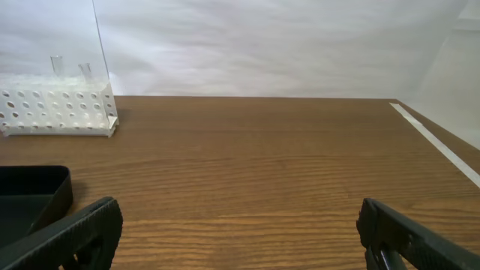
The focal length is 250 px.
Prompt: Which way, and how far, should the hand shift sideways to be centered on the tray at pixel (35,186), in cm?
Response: left by 26.8cm

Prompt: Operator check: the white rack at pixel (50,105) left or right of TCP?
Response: left

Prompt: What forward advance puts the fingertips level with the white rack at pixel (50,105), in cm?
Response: 27.5cm

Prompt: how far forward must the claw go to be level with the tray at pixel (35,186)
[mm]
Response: 137mm

